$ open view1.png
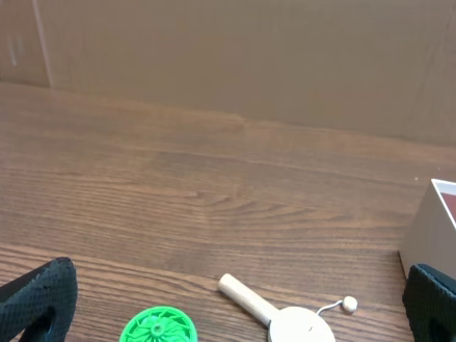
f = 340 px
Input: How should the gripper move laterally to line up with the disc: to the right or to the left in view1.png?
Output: right
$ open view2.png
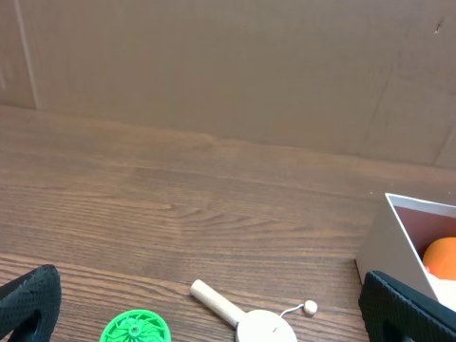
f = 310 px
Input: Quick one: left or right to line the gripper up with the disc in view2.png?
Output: left
